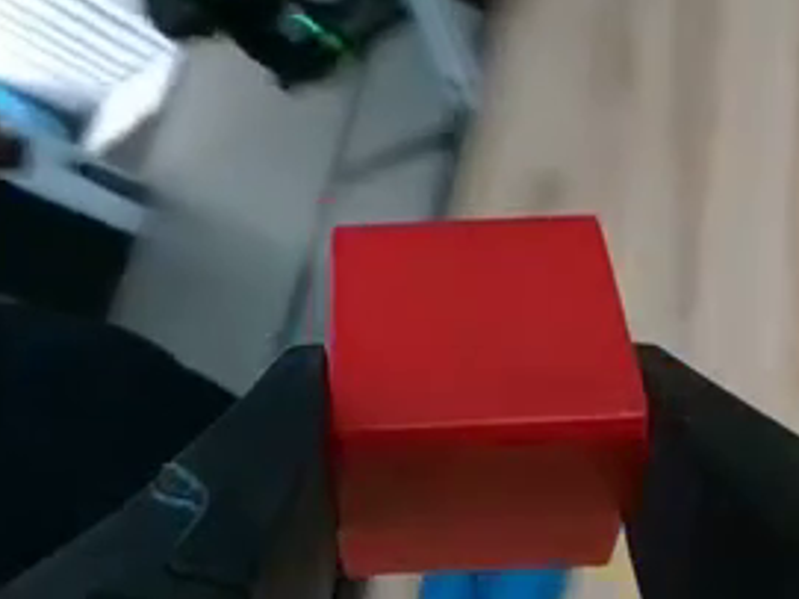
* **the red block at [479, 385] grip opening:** 3 centimeters.
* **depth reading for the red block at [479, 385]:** 9 centimeters.
